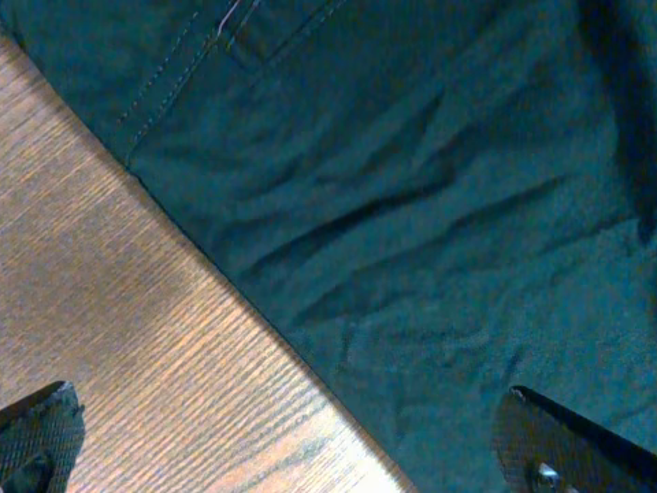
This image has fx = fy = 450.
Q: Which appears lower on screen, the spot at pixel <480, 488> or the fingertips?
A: The spot at pixel <480, 488>
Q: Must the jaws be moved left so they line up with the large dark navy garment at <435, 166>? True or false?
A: False
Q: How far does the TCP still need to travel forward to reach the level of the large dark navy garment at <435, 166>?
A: ~13.1 cm
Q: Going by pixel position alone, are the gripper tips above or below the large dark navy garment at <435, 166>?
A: Below
